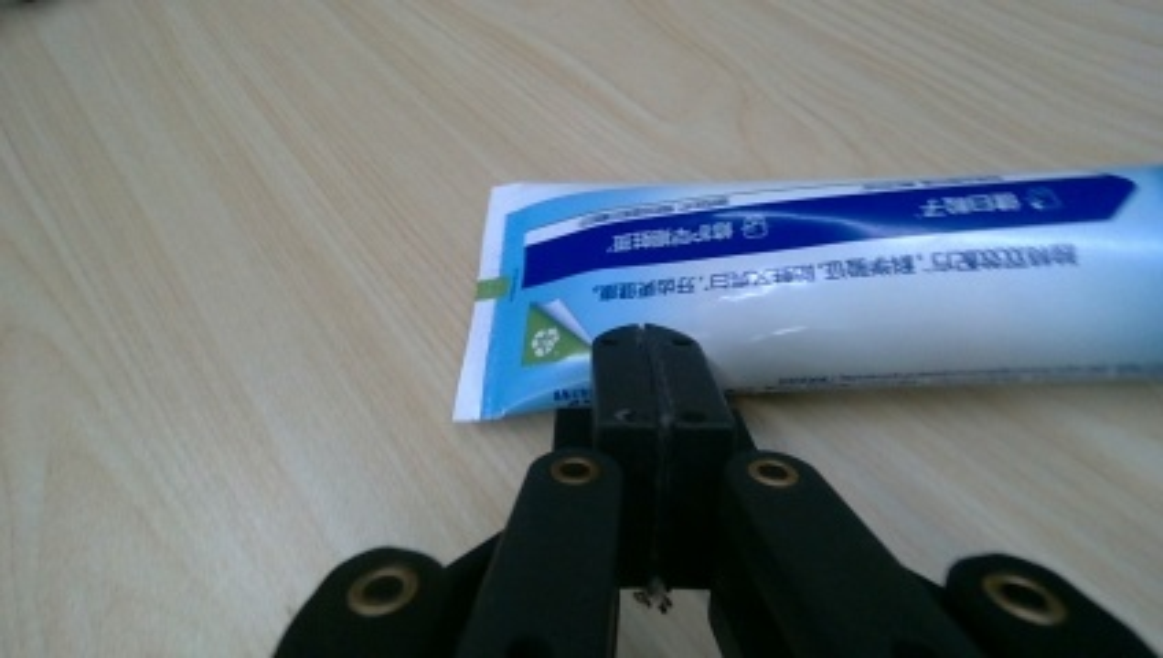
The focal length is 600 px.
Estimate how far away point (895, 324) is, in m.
0.106
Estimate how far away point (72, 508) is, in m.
0.121
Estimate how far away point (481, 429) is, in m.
0.122
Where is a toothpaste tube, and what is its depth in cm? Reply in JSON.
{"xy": [980, 281], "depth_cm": 10.3}
